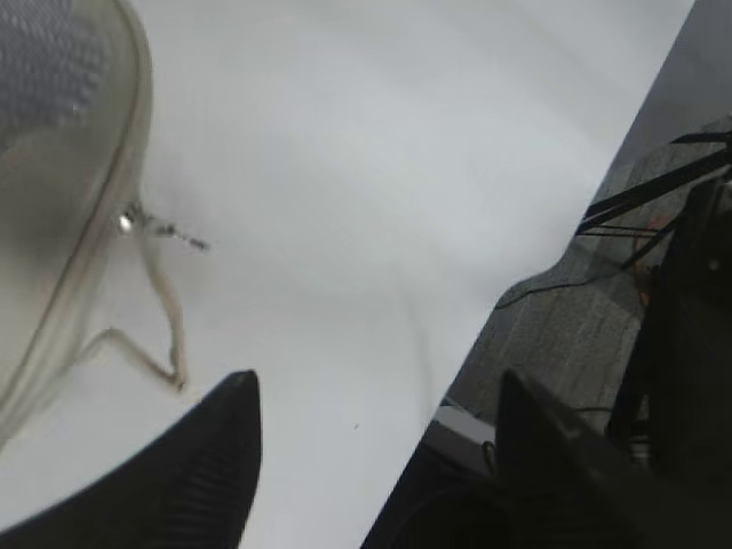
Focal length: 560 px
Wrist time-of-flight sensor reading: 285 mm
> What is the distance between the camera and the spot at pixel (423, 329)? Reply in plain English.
Relative to the camera, the spot at pixel (423, 329) sits at a depth of 335 mm.
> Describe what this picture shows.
Two dark gripper fingers reach over a white surface towards a pale zippered item with a small metal pull, with dark equipment and a grey floor off to the right.
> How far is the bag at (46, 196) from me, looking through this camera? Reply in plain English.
The depth of the bag at (46, 196) is 149 mm.
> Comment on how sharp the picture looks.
Soft and somewhat blurry.
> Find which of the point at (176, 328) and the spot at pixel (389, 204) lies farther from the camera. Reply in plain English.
Of the point at (176, 328) and the spot at pixel (389, 204), the one farther from the camera is the spot at pixel (389, 204).
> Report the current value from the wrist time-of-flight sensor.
The wrist time-of-flight sensor reads 285 mm.
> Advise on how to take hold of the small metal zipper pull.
Pinch the pull gently between the fingertips and draw it along the line of the zipper.
